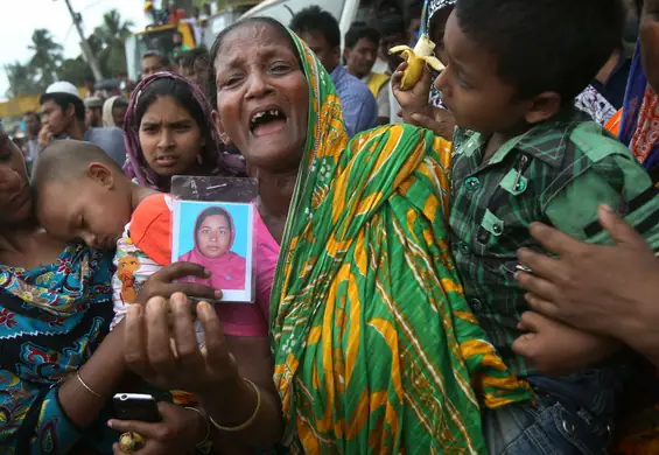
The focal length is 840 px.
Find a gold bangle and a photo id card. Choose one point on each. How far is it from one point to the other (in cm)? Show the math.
Gold bangle: at (249, 420), depth ≈ 90.7 cm
Photo id card: at (217, 245), depth ≈ 88.3 cm
Offset in the image plane ≈ 19.1 cm
Depth offset = 90.7 - 88.3 = 2.4 cm
Distance = √(offset in the image plane² + depth offset²) = √(19.1² + 2.4²) = 19.3 cm
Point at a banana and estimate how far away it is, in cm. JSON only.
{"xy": [416, 61], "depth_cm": 112.9}
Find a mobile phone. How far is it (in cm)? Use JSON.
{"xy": [135, 407], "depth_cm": 93.1}
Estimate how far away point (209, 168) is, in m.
1.44
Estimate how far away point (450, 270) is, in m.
0.91
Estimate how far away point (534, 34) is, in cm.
83.2
